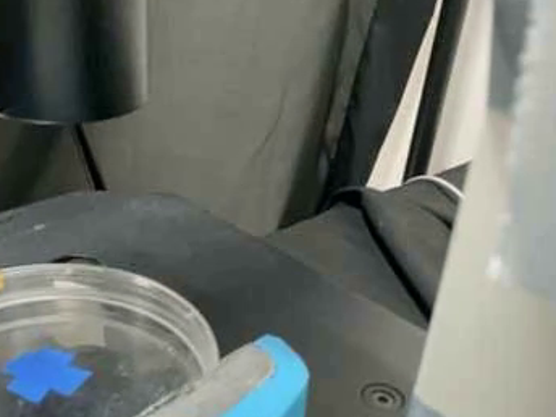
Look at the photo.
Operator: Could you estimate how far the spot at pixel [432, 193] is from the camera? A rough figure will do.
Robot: Roughly 837 mm.
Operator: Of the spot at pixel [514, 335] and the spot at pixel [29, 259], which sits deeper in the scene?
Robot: The spot at pixel [29, 259].
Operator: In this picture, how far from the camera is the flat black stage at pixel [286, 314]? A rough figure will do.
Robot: Roughly 244 mm.
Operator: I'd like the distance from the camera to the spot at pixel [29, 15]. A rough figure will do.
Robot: Roughly 161 mm.
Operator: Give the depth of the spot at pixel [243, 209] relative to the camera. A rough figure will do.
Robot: Roughly 1123 mm.
